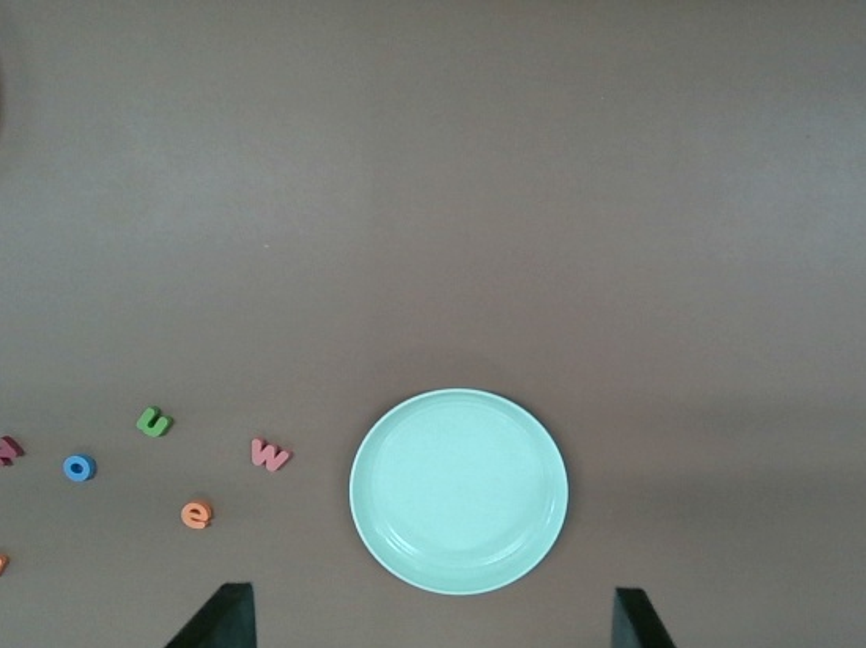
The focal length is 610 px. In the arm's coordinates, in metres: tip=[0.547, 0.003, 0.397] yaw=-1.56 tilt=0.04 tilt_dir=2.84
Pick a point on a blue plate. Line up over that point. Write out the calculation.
Blue plate: at (460, 475)
Spot straight below the gripper: (468, 377)
Gap right in the image ≈ -0.009 m
Gap up in the image ≈ -0.093 m
Image right, in the arm's axes = (cos(yaw), sin(yaw)) = (cos(-1.56), sin(-1.56)) = (0.011, -1.000)
Image up, in the arm's axes = (-sin(yaw), cos(yaw)) = (1.000, 0.011)
Move = gap right × image right + gap up × image up = -0.009 × (0.011, -1.000) + (-0.093) × (1.000, 0.011) = (-0.093, 0.008) m
Goal = tip + move = (0.547, 0.003) + (-0.093, 0.008) = (0.454, 0.011) m
Distance to move = √((-0.093)² + 0.008²) = 0.093 m
Lined up to begin with (within 0.02 m)? 0.093 ≥ 0.02, so no
